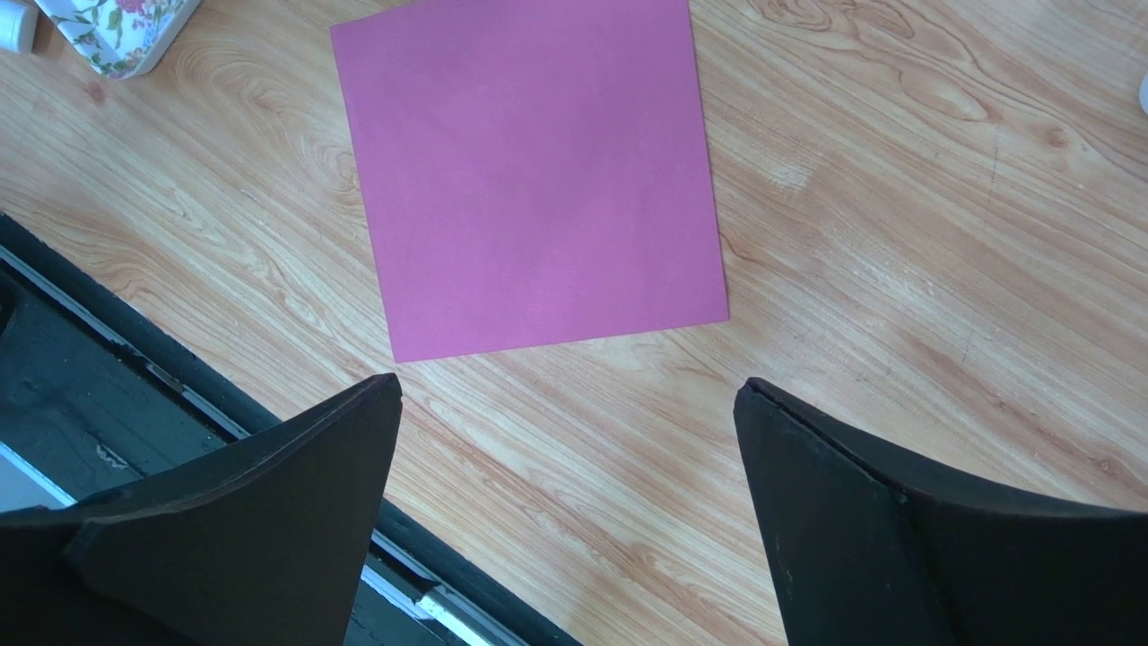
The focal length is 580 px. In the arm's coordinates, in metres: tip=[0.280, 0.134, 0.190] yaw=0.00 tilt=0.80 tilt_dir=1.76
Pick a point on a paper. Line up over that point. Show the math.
Paper: at (524, 100)
Where the gripper would land: (630, 318)
Gap right in the picture ≈ -0.057 m
Gap up in the picture ≈ 0.120 m
Picture right, in the arm's axes = (cos(yaw), sin(yaw)) = (cos(0.00), sin(0.00)) = (1.000, 0.000)
Picture up, in the arm's axes = (-sin(yaw), cos(yaw)) = (0.000, 1.000)
Move = gap right × picture right + gap up × picture up = -0.057 × (1.000, 0.000) + 0.120 × (0.000, 1.000) = (-0.057, 0.120) m
Goal = tip + move = (0.280, 0.134) + (-0.057, 0.120) = (0.223, 0.254) m
Length of the move = √((-0.057)² + 0.120²) = 0.133 m
Lined up to begin with (within 0.02 m)? 0.133 ≥ 0.02, so no
